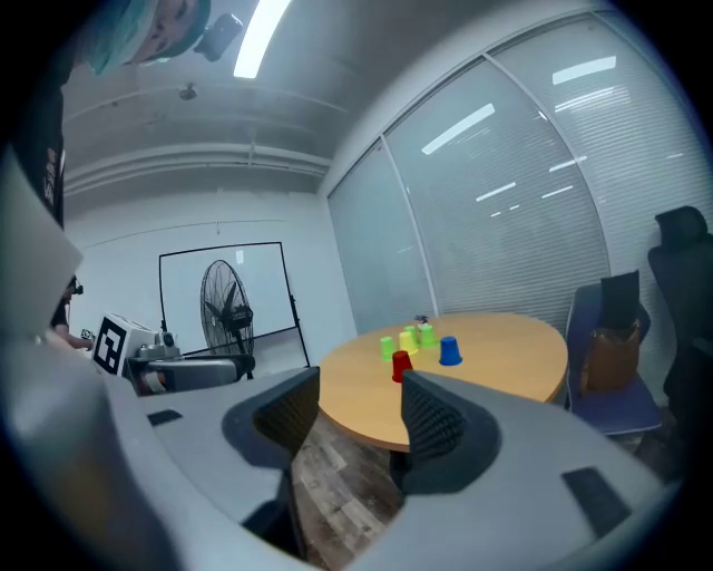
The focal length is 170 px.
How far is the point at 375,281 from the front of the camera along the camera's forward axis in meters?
1.645

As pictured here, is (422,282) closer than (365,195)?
Yes

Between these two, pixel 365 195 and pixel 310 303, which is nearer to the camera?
pixel 365 195

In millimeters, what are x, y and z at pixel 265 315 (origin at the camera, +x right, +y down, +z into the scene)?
(-873, 279, 1455)

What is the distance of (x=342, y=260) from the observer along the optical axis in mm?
2053

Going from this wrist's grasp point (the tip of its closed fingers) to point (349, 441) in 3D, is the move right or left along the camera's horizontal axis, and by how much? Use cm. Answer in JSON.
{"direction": "left", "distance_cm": 5.7}

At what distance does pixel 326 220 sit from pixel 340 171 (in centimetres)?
65.9

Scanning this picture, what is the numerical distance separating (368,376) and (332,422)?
0.206m

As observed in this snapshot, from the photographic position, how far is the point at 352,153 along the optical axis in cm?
161.0

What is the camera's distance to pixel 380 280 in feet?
5.216

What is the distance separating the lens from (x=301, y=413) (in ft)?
0.251

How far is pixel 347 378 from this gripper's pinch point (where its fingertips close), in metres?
0.498

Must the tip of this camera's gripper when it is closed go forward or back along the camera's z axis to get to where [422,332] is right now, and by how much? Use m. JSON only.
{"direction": "forward", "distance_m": 0.537}

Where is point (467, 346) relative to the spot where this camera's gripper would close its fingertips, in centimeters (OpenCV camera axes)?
(40.4, 16.9, 42.4)

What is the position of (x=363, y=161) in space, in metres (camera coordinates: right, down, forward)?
(0.055, -1.285, 1.506)

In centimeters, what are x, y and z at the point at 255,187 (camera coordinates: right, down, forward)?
(-138.3, -131.4, 187.2)

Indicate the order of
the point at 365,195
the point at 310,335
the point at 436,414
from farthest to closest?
the point at 310,335 > the point at 365,195 > the point at 436,414

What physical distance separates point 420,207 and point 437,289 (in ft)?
2.021

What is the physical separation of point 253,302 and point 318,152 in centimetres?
232.6

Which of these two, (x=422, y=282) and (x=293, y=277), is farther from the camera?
(x=293, y=277)

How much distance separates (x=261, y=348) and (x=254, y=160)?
2.090 meters

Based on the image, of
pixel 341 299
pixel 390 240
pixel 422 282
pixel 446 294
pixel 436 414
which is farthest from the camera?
pixel 341 299

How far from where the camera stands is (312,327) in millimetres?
1904

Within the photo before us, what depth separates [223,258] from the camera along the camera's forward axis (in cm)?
132.2

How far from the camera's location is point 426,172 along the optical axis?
1043 mm

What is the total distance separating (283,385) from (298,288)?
196.5 cm

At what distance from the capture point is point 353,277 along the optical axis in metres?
1.921
